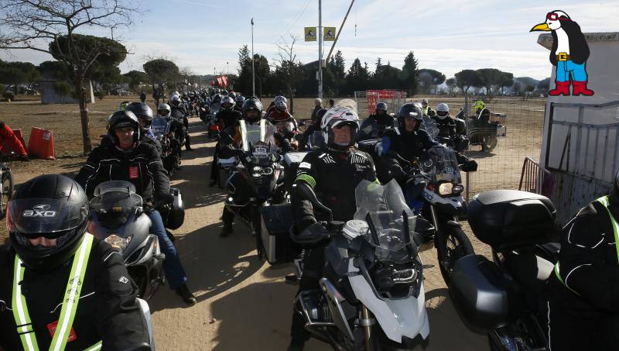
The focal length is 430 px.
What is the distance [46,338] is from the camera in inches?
88.0

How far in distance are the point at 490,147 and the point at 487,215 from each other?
14.7 m

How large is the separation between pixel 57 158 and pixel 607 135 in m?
15.3

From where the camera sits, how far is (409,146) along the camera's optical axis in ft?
21.1

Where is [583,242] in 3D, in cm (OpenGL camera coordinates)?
(148, -36, -236)

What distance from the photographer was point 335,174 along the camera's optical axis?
4008 mm

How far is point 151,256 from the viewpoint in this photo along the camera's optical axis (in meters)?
4.10

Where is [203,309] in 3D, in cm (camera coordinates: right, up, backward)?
(-117, -148, -482)

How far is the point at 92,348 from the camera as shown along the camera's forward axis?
2.23 m

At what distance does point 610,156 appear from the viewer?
614 cm

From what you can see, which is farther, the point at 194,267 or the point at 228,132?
the point at 228,132

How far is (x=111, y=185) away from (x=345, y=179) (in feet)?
7.38

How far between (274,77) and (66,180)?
5017 cm

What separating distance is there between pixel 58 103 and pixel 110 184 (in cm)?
6507

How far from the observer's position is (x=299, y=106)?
1534 inches

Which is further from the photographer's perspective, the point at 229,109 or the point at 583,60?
the point at 229,109

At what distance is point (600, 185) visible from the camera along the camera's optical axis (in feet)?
20.0

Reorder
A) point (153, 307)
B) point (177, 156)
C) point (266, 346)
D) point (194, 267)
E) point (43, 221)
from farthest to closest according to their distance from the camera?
1. point (177, 156)
2. point (194, 267)
3. point (153, 307)
4. point (266, 346)
5. point (43, 221)

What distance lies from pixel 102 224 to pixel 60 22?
1198 centimetres

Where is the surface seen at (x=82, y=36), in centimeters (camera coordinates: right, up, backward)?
(-1703, 1039, -3262)

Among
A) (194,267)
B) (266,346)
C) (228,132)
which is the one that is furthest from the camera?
(228,132)

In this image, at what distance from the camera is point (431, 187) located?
509 centimetres

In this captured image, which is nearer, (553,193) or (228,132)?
(553,193)
